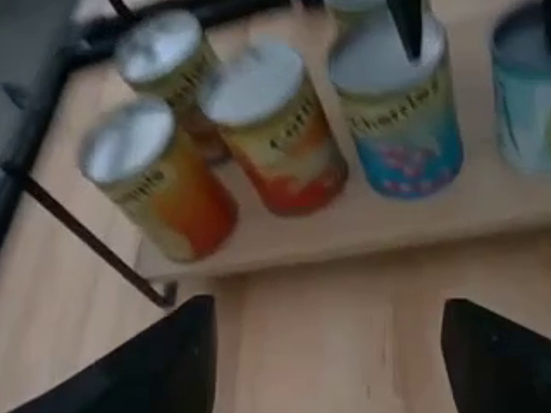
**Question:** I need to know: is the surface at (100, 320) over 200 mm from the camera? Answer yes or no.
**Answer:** Yes.

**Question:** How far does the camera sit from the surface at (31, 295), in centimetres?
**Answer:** Around 51 cm.

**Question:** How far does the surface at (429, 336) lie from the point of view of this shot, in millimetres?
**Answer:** Around 353 mm.

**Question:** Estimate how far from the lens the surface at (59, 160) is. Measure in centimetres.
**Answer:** Around 62 cm.

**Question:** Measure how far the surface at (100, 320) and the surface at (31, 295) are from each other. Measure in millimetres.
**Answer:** Around 93 mm.

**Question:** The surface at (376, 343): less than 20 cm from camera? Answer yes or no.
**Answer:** No.

